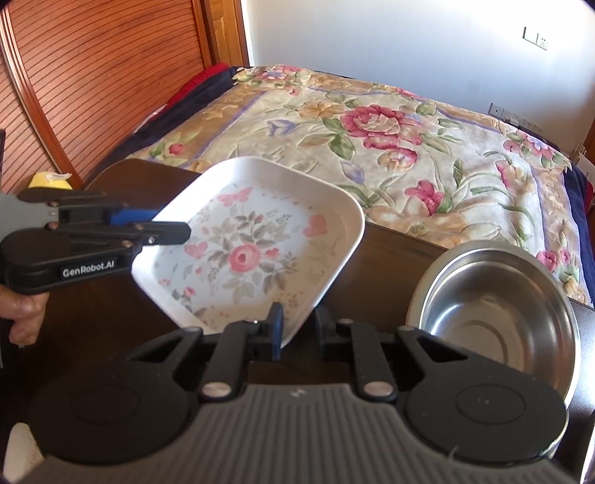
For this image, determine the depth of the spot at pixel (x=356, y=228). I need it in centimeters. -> around 16.9cm
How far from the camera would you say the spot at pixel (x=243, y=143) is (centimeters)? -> around 70.0cm
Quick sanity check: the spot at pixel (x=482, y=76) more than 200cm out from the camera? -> no
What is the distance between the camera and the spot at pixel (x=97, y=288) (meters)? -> around 0.182m
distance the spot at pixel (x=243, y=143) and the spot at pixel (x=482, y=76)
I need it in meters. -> around 1.513m
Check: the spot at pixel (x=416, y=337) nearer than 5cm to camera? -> no
